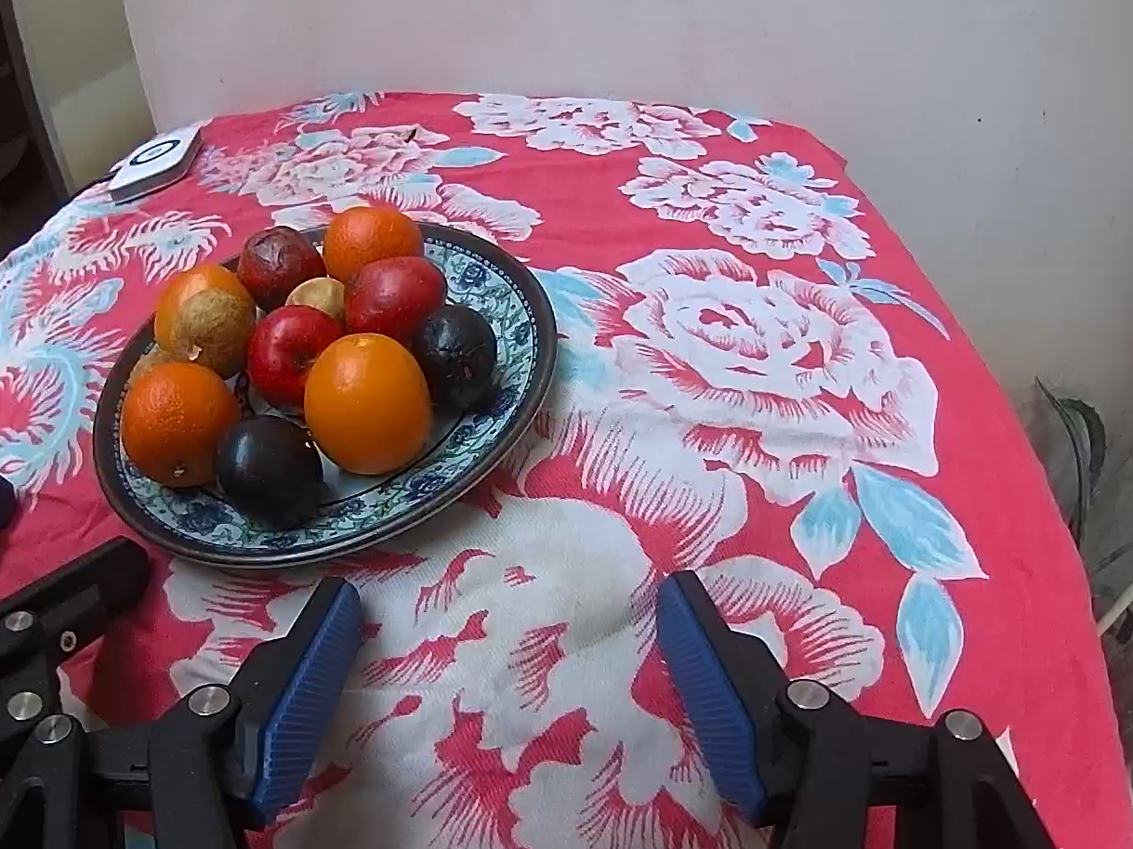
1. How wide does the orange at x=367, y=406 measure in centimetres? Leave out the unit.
3.0
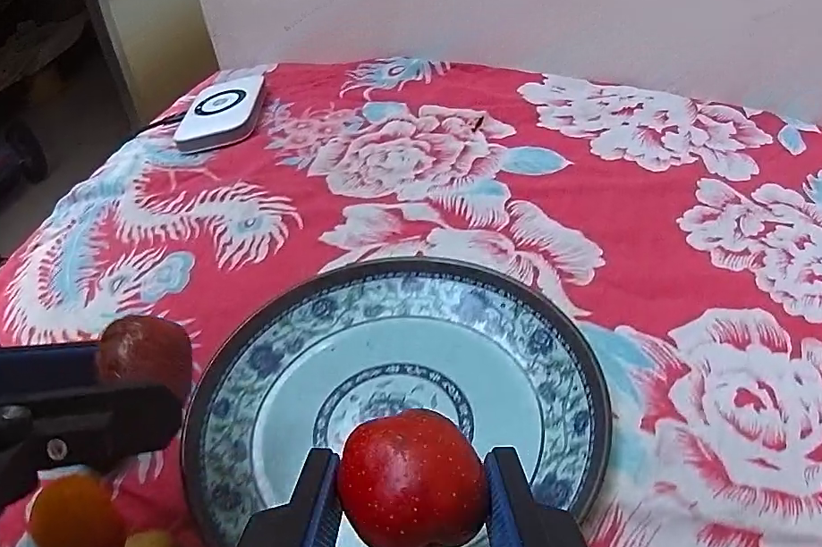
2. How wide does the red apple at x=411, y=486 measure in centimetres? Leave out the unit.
3.2
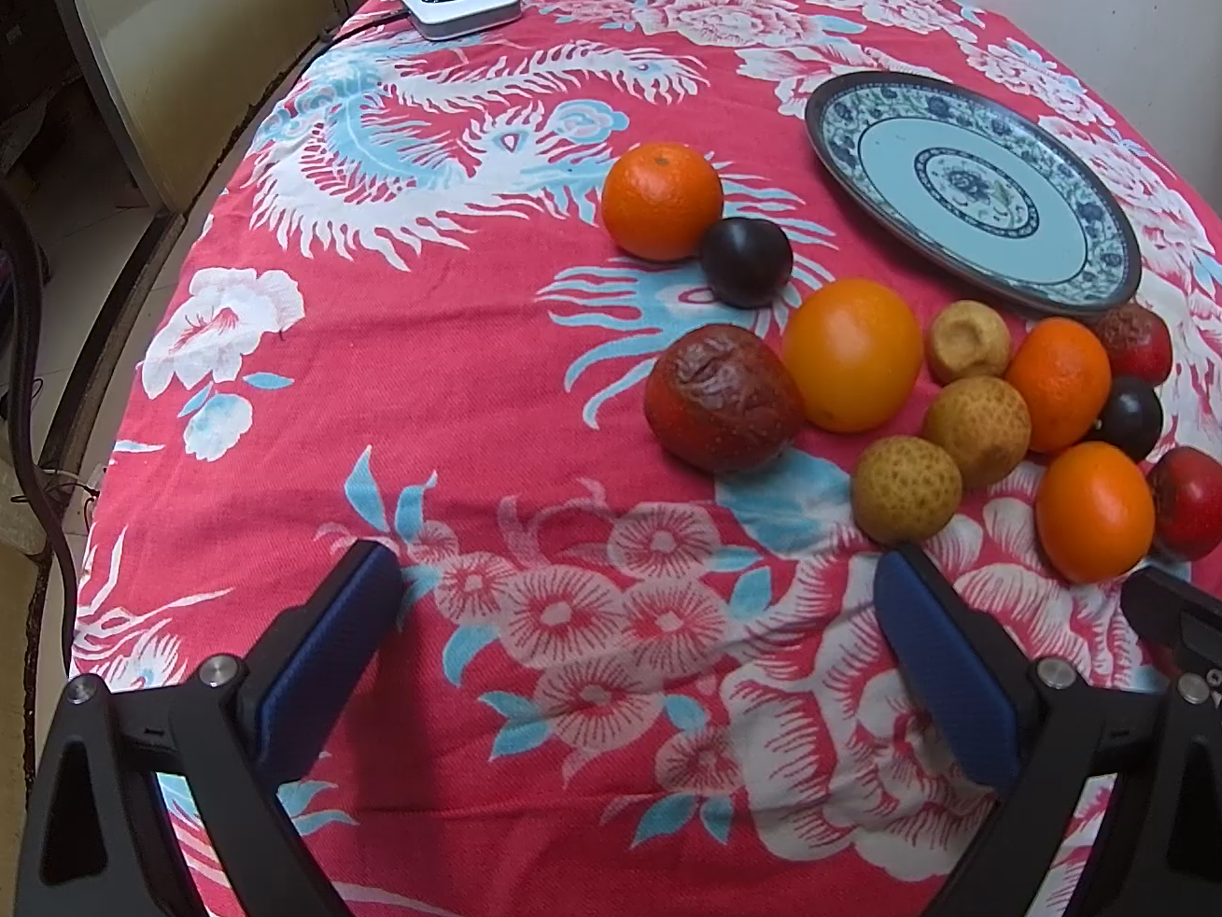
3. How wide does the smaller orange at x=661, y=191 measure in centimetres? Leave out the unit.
3.3
